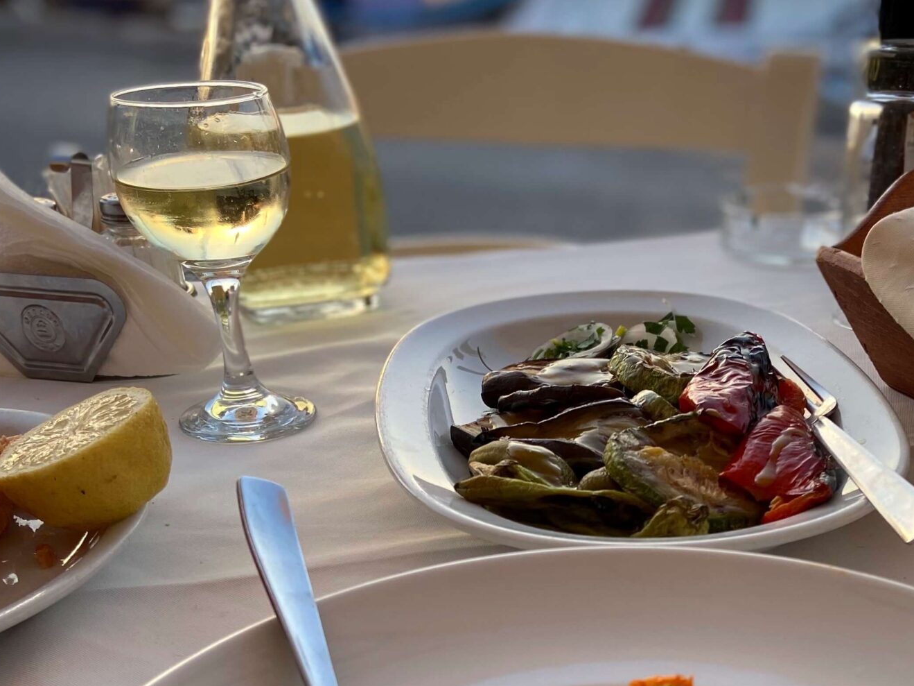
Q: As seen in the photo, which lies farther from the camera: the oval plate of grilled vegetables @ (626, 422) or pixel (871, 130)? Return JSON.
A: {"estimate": "pixel (871, 130)"}
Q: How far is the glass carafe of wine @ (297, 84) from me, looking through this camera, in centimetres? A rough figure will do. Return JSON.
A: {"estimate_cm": 88}
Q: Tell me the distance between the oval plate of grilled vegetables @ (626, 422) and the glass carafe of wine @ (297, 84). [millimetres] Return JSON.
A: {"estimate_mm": 283}
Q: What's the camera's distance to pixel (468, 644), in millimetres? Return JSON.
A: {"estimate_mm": 604}
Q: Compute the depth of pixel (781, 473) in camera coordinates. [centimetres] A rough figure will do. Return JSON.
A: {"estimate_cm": 67}
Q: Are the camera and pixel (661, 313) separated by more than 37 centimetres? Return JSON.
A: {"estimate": true}
